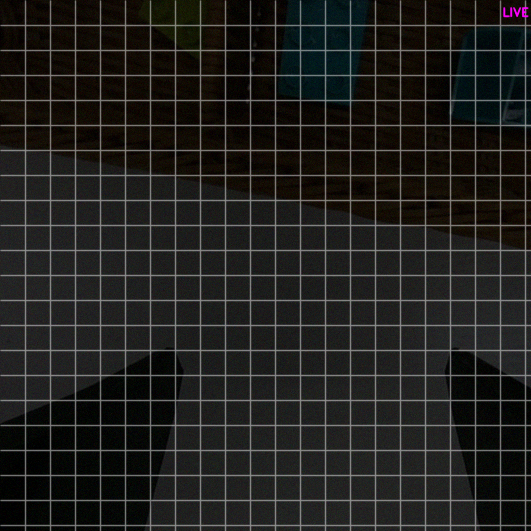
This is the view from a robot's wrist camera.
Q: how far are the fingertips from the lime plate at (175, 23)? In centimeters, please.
15.0
